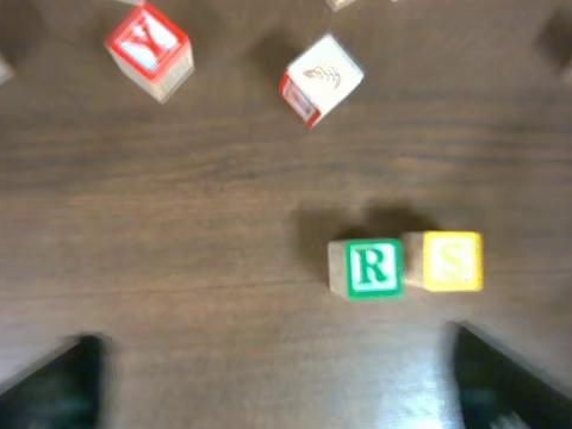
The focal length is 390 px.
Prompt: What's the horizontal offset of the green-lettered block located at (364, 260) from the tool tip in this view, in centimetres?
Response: 5.1 to the right

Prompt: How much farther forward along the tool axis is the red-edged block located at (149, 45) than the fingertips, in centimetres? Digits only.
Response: 13.9

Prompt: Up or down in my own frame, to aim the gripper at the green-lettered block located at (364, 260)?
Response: down

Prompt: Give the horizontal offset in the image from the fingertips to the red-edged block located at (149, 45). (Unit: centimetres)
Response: 5.7 to the left

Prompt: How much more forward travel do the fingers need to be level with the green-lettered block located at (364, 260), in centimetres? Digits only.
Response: 9.7

